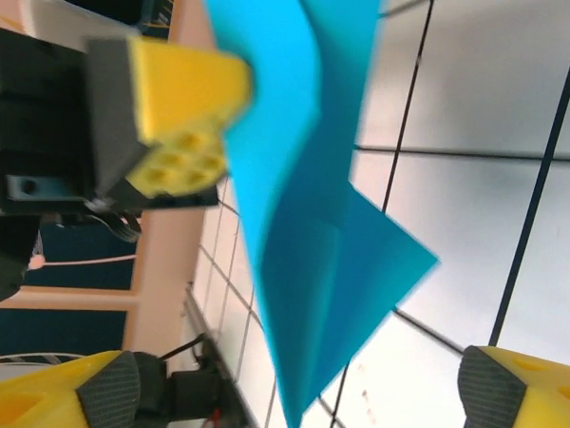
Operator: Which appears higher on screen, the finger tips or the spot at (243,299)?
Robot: the spot at (243,299)
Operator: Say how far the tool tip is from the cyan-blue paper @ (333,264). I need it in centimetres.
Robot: approx. 3.8 cm
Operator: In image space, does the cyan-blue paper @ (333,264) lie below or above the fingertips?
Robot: above
